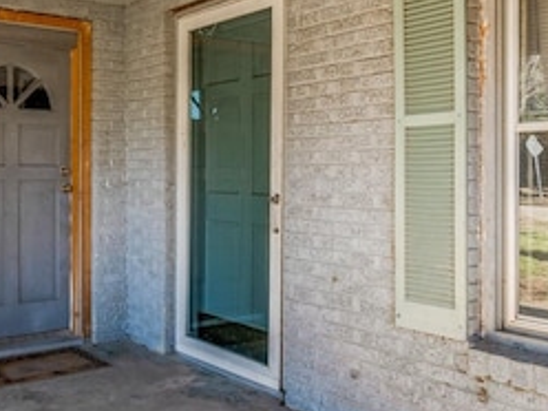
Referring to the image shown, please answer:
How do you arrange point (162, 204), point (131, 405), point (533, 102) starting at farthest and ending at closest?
1. point (162, 204)
2. point (131, 405)
3. point (533, 102)

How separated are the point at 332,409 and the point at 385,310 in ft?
2.13

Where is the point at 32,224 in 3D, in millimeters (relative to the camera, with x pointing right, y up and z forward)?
(-1816, -145, 4713)

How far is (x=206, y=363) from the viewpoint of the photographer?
14.8 ft

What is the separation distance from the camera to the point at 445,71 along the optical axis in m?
3.17

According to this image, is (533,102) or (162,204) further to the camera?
(162,204)

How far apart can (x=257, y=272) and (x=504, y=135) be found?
171 centimetres

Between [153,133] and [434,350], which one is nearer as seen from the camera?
[434,350]

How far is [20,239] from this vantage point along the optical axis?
4.66 m

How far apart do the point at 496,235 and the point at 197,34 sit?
243 cm

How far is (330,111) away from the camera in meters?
3.64

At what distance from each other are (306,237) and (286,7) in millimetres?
1294

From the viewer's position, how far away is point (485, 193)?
315cm

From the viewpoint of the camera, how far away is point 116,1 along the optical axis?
195 inches

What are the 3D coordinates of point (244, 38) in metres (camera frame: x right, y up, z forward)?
(-0.22, 1.06, 4.26)

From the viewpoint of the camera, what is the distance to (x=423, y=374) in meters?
3.27

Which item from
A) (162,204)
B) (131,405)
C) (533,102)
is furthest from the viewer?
(162,204)

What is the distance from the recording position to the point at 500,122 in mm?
3134

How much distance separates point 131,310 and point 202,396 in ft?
4.26

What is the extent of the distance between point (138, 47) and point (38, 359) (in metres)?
2.41

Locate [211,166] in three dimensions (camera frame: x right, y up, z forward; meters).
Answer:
(-0.45, 0.26, 4.56)

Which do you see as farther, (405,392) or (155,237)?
(155,237)

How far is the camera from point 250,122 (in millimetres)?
4264
